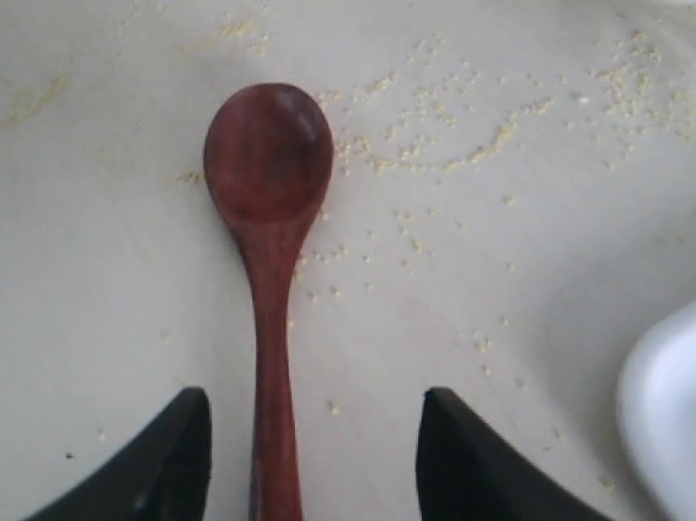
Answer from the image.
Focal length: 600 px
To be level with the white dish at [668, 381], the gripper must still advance 3.9 cm.
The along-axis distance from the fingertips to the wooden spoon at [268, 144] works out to 9.5 cm.
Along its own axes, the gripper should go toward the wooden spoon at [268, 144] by 1.5 cm left and 4.1 cm up.
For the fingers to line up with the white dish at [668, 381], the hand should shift 9.4 cm right.
